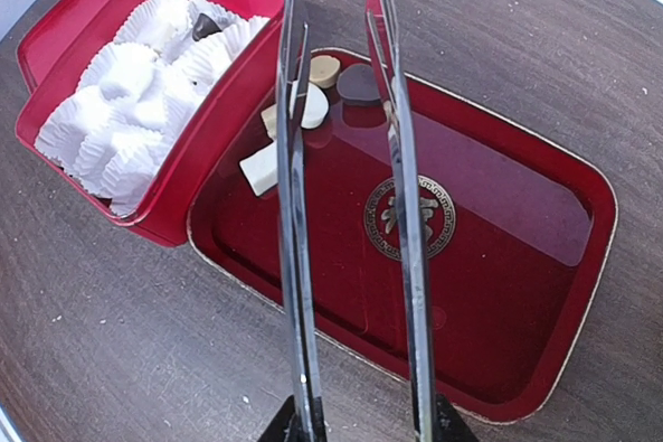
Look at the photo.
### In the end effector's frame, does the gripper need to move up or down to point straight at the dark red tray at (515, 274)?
For pointing at the dark red tray at (515, 274), the required vertical shift in the end effector's frame is down.

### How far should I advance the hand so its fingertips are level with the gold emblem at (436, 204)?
The approach depth from the fingertips to the gold emblem at (436, 204) is about 14.8 centimeters.

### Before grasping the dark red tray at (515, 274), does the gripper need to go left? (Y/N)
N

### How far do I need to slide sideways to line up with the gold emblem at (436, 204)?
The lateral offset of the gold emblem at (436, 204) from the gripper fingertips is 4.4 centimeters to the right.

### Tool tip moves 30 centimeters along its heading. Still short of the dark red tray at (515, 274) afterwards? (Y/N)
N

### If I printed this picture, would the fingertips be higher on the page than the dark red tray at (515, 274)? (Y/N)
N.

